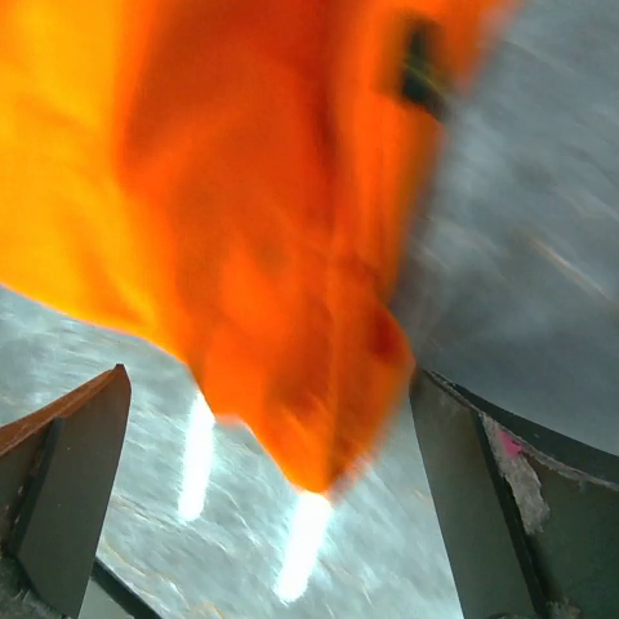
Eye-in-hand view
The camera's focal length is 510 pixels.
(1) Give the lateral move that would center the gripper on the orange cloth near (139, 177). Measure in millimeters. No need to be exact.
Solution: That's 40mm to the left.
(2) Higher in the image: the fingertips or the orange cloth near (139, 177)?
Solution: The orange cloth near (139, 177) is higher in the image.
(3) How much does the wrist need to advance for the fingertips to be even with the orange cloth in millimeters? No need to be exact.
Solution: Around 51mm forward.
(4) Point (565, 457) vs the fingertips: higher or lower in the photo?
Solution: Point (565, 457) is lower in the photo.
